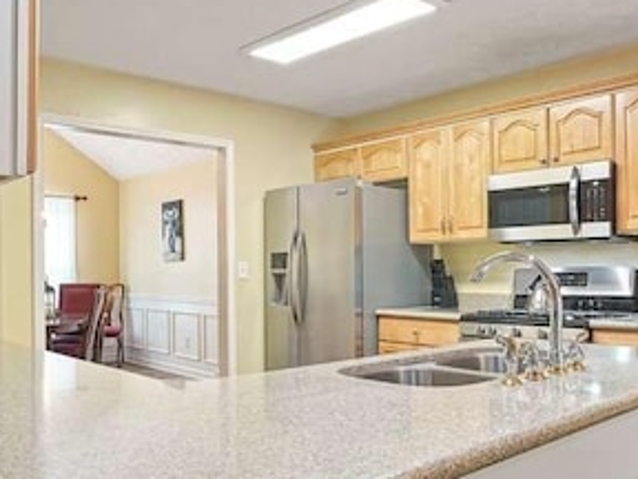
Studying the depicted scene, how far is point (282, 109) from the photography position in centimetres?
520

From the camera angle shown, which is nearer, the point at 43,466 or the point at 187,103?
the point at 43,466

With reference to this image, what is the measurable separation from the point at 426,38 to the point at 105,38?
1.72 metres

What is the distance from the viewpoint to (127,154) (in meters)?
8.07

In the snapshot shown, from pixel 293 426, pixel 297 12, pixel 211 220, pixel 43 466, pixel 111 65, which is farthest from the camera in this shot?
pixel 211 220

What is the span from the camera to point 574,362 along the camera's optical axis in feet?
5.63

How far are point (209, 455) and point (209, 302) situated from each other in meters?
6.30

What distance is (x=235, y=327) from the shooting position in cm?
486

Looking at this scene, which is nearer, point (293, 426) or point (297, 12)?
point (293, 426)

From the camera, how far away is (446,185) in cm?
434

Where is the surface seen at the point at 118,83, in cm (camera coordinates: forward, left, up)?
(437, 123, 95)

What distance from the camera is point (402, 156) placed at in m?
4.64

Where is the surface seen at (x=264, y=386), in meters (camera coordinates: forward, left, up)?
(1.51, 0.12, -0.34)

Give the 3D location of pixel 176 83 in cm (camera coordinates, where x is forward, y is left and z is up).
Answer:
(458, 92, 100)

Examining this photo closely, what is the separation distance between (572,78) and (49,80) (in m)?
3.05

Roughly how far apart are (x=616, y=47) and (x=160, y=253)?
5.60m

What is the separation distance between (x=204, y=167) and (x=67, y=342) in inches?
91.8

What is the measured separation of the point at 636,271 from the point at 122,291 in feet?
21.2

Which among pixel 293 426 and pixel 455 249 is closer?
pixel 293 426

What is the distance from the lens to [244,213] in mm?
4943

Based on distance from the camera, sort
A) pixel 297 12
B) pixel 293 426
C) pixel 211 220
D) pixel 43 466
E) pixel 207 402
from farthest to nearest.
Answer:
pixel 211 220
pixel 297 12
pixel 207 402
pixel 293 426
pixel 43 466

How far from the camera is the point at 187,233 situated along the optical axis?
757cm

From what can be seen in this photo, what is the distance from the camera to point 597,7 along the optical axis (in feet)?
10.9
